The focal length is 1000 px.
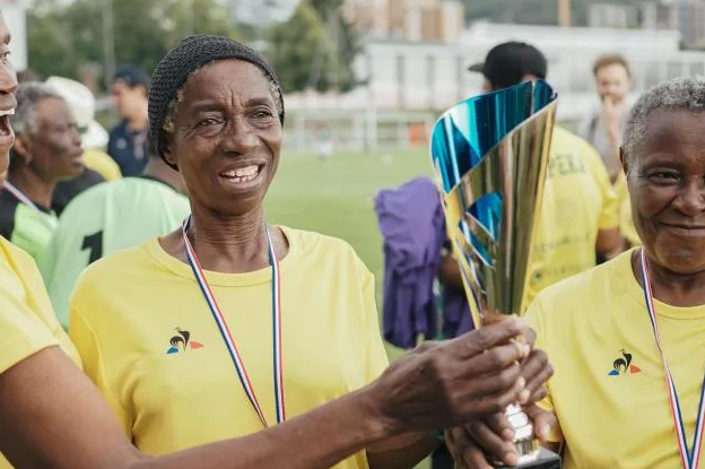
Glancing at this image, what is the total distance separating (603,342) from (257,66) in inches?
42.7

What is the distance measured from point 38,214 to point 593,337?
325 centimetres

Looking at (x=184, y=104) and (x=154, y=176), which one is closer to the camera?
(x=184, y=104)

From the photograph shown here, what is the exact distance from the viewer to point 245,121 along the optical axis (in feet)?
7.99

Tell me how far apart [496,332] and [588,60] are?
68.2 m

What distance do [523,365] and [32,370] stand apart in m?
0.81

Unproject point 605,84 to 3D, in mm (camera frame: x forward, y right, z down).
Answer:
(6843, 1741, -1036)

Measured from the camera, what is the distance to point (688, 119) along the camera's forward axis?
2.36 metres

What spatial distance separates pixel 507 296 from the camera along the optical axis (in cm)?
172

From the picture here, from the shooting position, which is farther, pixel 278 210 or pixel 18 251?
pixel 278 210

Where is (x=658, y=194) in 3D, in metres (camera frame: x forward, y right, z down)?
(2.40, 0.74, -0.10)

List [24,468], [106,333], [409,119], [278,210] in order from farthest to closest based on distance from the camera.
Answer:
[409,119]
[278,210]
[106,333]
[24,468]

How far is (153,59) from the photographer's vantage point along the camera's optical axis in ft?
263

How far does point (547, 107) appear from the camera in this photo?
1.64 m

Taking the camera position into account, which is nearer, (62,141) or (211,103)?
(211,103)

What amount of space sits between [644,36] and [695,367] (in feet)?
244

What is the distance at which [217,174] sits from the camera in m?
2.44

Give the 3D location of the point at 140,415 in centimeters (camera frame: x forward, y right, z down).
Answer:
(226, -48, 41)

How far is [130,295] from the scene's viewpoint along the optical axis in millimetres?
2360

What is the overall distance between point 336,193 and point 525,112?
22.0 m

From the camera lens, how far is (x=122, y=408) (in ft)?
7.50

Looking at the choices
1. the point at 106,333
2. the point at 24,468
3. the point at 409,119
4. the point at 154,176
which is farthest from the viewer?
the point at 409,119

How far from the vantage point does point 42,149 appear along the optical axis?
17.0ft
